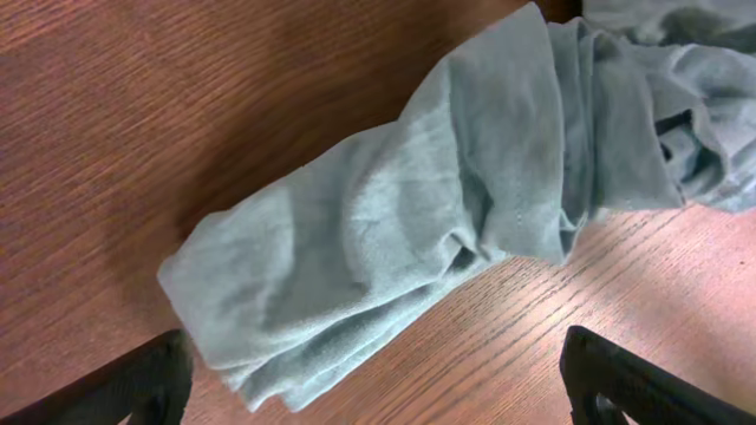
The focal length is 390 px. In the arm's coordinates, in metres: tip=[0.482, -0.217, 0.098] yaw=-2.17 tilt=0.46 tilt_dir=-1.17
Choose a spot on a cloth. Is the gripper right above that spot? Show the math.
Cloth: at (308, 302)
Where the gripper would land: (334, 280)
Offset right in the picture ≈ -0.010 m
Offset up in the picture ≈ -0.010 m
Picture right, in the arm's axes = (cos(yaw), sin(yaw)) = (cos(-2.17), sin(-2.17)) = (-0.564, -0.826)
Picture up, in the arm's axes = (-sin(yaw), cos(yaw)) = (0.826, -0.564)
Move = offset right * picture right + offset up * picture up = -0.010 * (-0.564, -0.826) + (-0.010) * (0.826, -0.564) = (-0.003, 0.014) m
Goal = tip + move = (0.482, -0.217) + (-0.003, 0.014) = (0.479, -0.203) m
Distance to move = sqrt((-0.003)^2 + 0.014^2) = 0.014 m
Lined up (within 0.02 m)? 0.014 < 0.02, so yes
